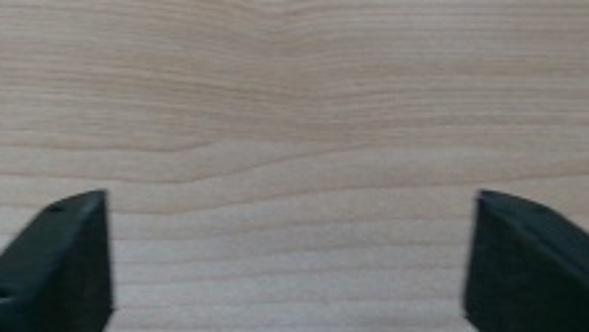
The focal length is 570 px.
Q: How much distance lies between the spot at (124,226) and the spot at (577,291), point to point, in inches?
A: Somewhere around 4.0 in.
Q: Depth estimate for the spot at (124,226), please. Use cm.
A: 13.8 cm, roughly.
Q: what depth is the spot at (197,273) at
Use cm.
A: Close to 13.4 cm.
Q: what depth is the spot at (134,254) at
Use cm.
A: I'd estimate 13.4 cm.
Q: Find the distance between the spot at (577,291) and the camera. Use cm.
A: Somewhere near 7.4 cm.
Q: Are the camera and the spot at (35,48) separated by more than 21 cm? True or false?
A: False
